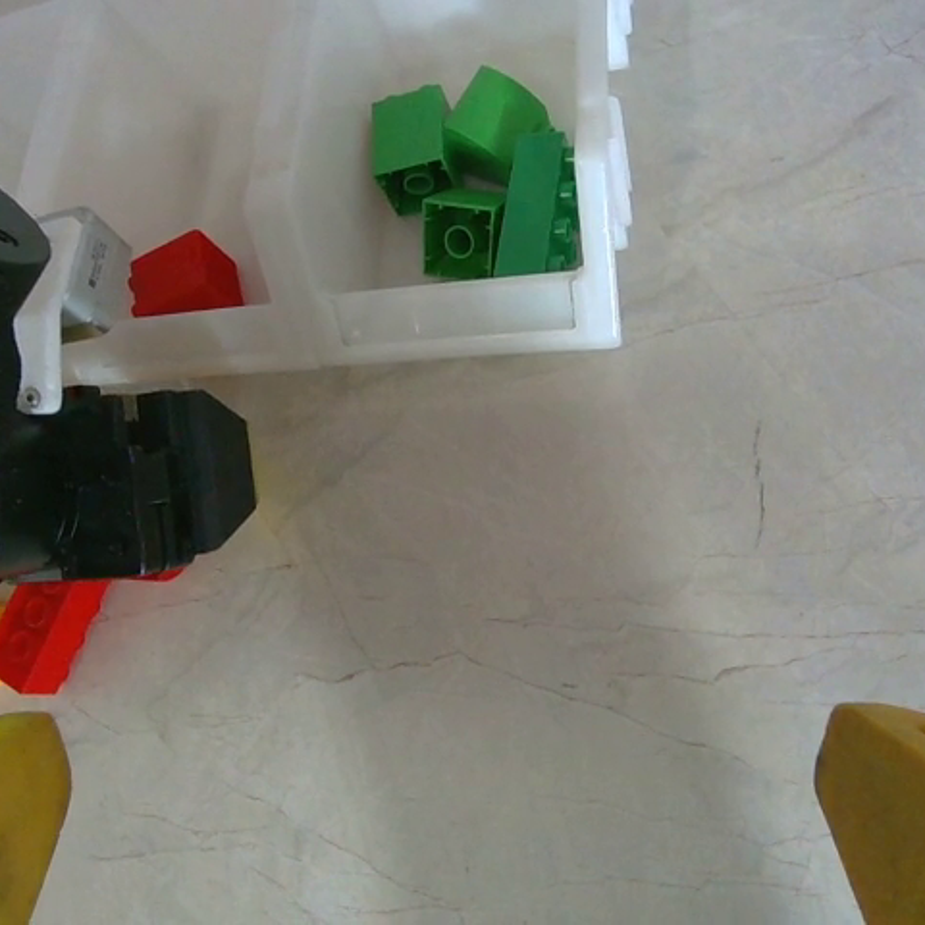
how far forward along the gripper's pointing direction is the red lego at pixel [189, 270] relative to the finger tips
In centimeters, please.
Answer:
27.5 centimeters forward.
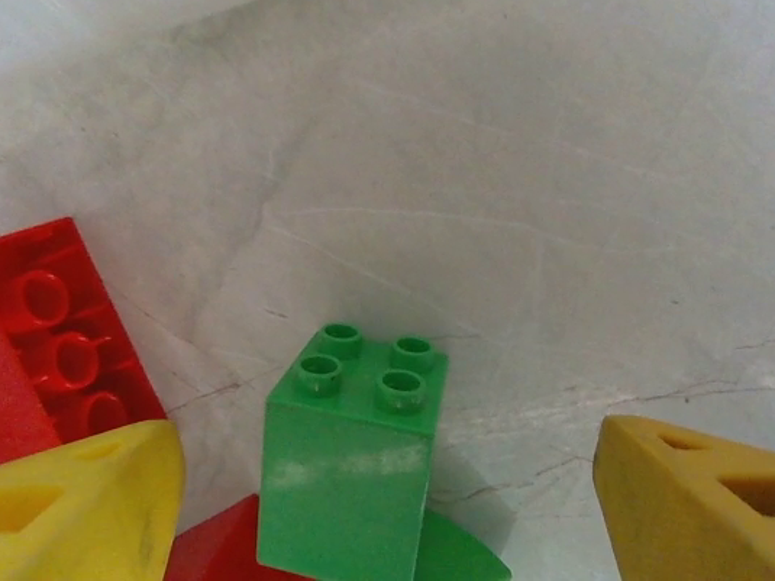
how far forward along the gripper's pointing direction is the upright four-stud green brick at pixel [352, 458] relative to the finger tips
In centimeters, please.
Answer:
0.8 centimeters forward.
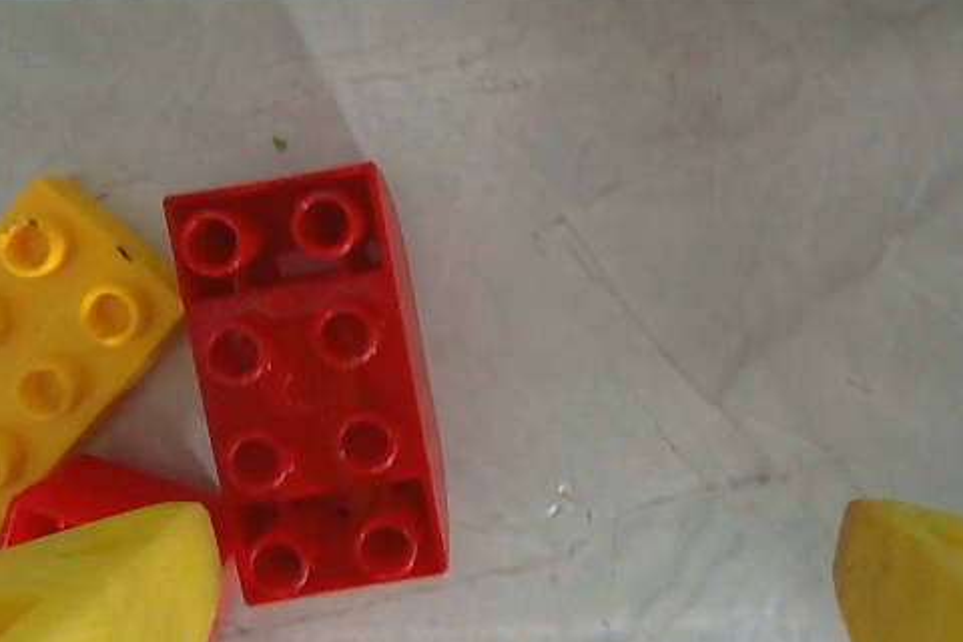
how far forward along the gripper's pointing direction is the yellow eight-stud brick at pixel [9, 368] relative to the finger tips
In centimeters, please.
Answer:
3.5 centimeters forward.
